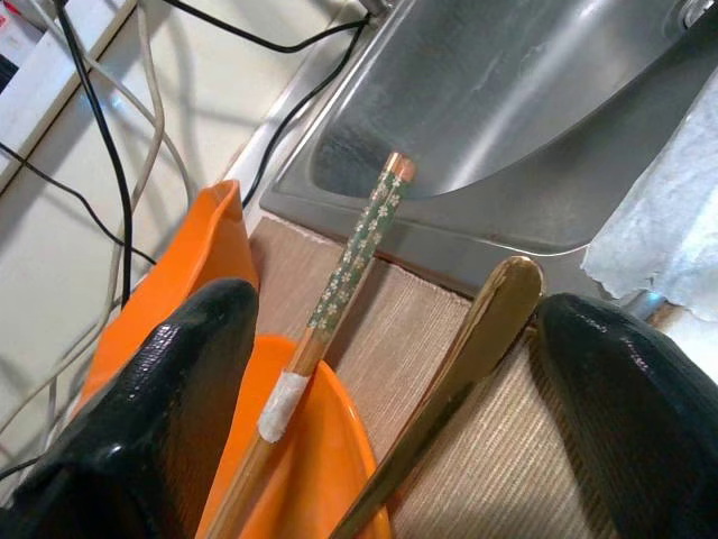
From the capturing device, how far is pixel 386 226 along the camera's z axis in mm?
178

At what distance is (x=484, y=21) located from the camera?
1.644 ft

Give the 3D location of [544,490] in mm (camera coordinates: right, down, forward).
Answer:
(35, 43, 89)

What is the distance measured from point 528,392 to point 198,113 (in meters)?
0.502

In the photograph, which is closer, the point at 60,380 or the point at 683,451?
the point at 683,451

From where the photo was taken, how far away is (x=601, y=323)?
79 mm

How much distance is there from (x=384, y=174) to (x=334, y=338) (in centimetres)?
6.8

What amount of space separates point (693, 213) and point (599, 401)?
0.047 meters

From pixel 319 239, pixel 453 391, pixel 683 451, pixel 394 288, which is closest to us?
pixel 683 451

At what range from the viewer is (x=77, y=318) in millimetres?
490

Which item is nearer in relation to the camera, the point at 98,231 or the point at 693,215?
the point at 693,215

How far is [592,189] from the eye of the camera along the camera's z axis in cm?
12.1

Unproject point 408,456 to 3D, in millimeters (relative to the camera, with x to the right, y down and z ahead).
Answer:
(11, 48, 118)

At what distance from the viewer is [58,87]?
1.394 ft

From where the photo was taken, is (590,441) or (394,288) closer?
(590,441)

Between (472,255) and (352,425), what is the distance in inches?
2.54

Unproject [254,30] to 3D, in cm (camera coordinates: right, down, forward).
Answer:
(-12.6, -27.0, 51.0)

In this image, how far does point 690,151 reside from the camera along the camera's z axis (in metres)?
0.102

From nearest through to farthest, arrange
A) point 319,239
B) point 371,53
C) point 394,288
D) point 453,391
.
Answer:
point 453,391 → point 394,288 → point 319,239 → point 371,53

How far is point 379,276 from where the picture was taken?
185mm

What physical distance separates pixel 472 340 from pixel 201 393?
2.72 inches

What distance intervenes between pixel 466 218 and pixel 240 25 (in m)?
0.458

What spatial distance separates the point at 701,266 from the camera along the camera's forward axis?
0.291 feet
